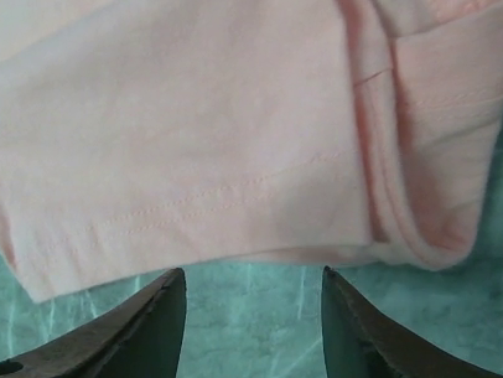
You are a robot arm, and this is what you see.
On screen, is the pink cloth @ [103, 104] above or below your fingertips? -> Above
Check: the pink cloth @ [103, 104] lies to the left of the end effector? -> Yes
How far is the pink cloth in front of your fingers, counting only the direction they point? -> About 74 millimeters
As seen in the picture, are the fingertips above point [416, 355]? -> Yes
